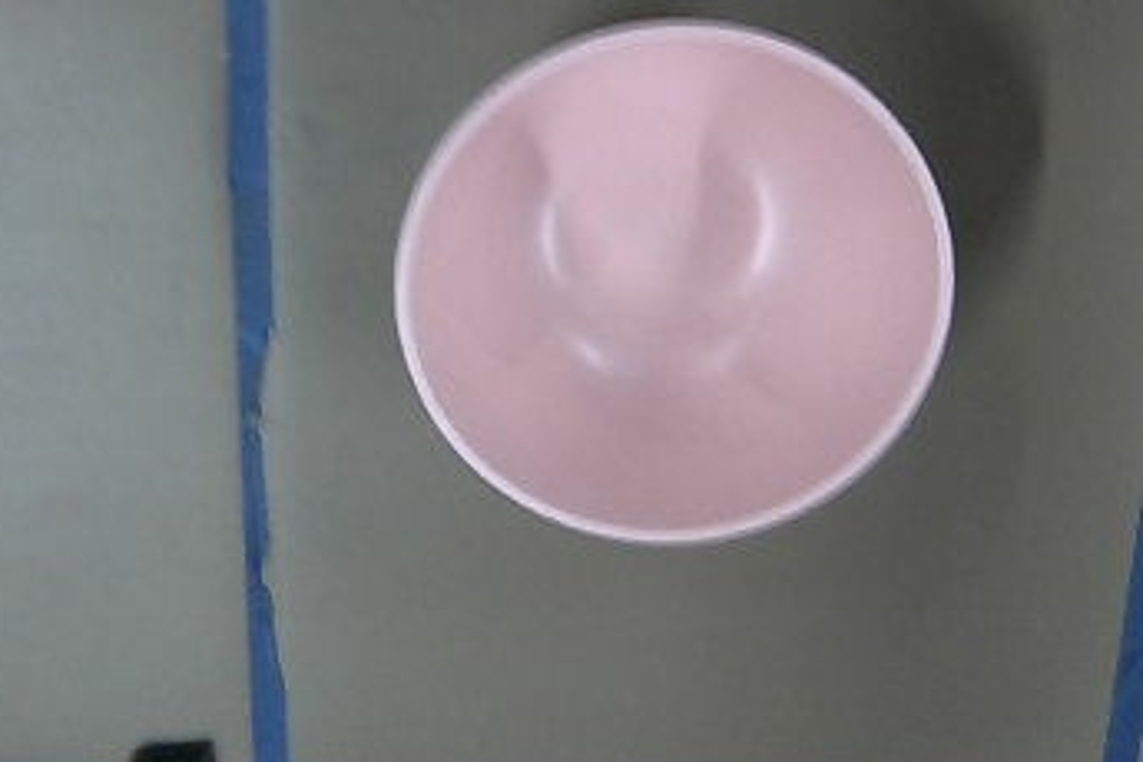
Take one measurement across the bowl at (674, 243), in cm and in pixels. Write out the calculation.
Actual size: about 12.1 cm
Opposite edges: (395, 281), (952, 281)
Size in the image = 952 - 395 = 557 px
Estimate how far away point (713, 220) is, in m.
0.381
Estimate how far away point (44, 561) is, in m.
0.410
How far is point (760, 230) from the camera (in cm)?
38.0
